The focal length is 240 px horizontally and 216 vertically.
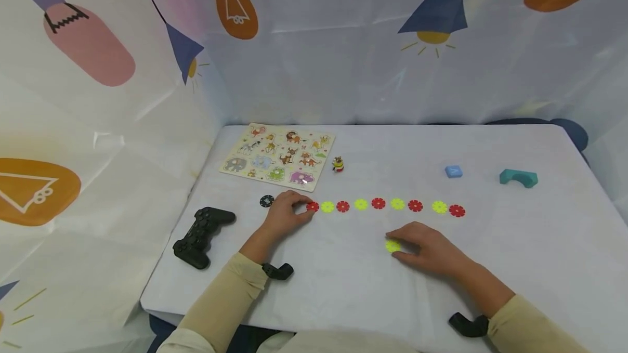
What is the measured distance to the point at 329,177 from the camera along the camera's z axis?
2.111 feet

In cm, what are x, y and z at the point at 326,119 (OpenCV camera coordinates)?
(3.8, -20.1, 74.8)

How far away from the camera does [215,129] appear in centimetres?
75.7

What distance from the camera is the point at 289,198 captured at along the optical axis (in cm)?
55.5

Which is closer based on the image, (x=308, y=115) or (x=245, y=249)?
(x=245, y=249)

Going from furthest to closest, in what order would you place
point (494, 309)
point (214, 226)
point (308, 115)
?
point (308, 115)
point (214, 226)
point (494, 309)

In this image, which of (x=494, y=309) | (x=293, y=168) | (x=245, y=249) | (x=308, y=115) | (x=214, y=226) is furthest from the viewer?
(x=308, y=115)

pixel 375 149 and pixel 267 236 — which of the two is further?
pixel 375 149

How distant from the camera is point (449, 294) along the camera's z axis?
18.13 inches

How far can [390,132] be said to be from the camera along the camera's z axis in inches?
28.15

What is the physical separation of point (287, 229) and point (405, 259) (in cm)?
25.5

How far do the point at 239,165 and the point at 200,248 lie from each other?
0.274 metres

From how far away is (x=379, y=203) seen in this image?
0.585m

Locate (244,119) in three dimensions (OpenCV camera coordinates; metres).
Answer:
(-0.235, -0.216, 0.799)

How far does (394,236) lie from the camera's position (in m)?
0.504

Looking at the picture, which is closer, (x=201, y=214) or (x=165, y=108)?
(x=165, y=108)

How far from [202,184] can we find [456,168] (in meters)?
0.680

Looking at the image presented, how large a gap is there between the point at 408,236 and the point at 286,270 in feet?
0.842

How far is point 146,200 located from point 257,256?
0.879 ft

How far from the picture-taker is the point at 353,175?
0.637 metres

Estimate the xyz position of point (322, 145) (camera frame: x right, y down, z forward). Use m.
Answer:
(0.024, -0.104, 0.707)

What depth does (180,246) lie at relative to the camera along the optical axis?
536 mm

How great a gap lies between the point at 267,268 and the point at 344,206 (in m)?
0.236
